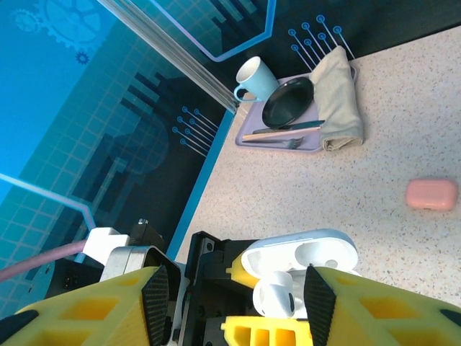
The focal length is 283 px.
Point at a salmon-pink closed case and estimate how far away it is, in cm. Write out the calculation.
Location: (431, 193)
Edges: (431, 178), (431, 209)
Size in the image = 209 − 178 = 31 px
True size ≈ 4.2 cm
Depth = focal length × true size / size in the image = 283 × 4.2 / 31 = 38.3 cm
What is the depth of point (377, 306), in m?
0.07
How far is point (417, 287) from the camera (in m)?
0.36
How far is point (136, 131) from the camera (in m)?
0.78
